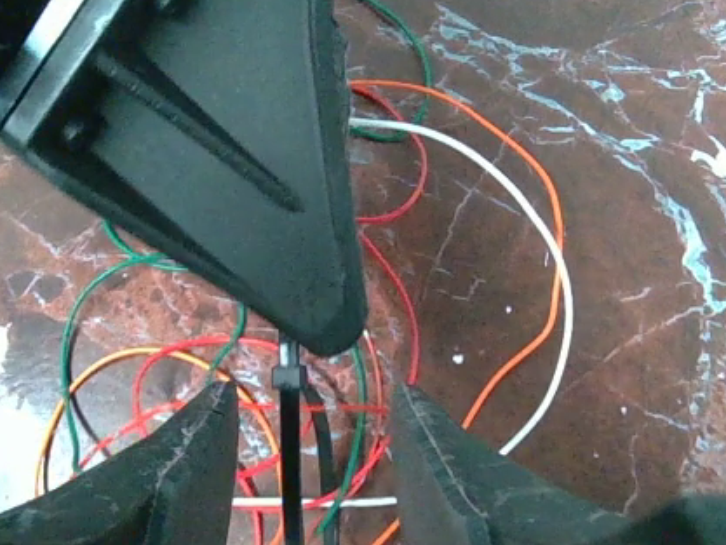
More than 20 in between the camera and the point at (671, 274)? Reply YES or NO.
NO
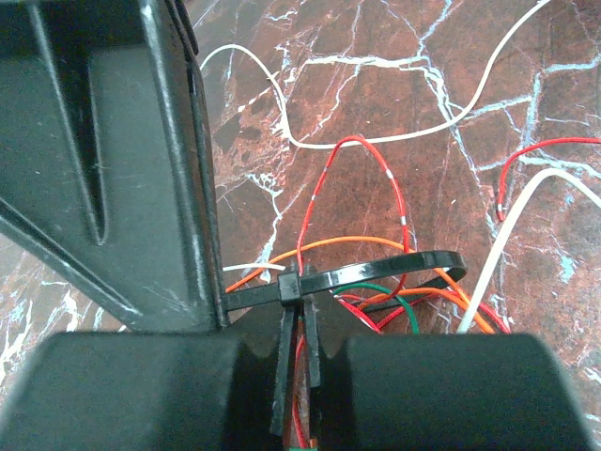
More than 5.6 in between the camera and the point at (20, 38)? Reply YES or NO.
NO
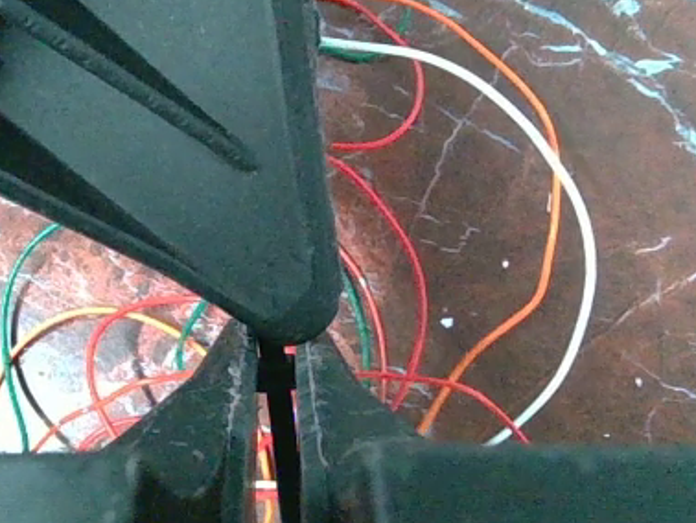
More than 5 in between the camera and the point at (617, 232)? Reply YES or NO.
YES
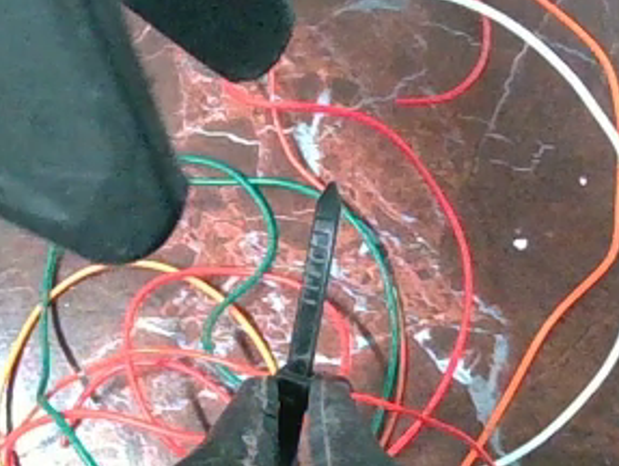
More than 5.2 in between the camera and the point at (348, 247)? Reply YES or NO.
YES
